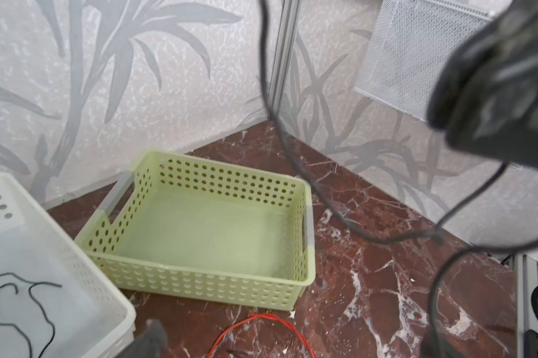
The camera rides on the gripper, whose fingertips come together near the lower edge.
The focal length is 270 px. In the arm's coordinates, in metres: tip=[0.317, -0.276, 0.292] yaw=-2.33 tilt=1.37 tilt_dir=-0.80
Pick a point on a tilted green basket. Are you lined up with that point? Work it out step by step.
Tilted green basket: pixel (205, 228)
Going straight down, the gripper lands: below the image
Gap right in the image ~ -0.088 m
Gap up in the image ~ 0.293 m
Image right, in the arm's axes = (cos(yaw), sin(yaw)) = (cos(-2.33), sin(-2.33)) = (-0.688, -0.725)
Image up, in the arm's axes = (-sin(yaw), cos(yaw)) = (0.725, -0.688)
Move = gap right * image right + gap up * image up = -0.088 * (-0.688, -0.725) + 0.293 * (0.725, -0.688) = (0.273, -0.138) m
Goal = tip + move = (0.317, -0.276) + (0.273, -0.138) = (0.590, -0.414) m
Length of the move = sqrt(0.273**2 + (-0.138)**2) = 0.306 m
Lined up (within 0.02 m)? 0.306 >= 0.02, so no
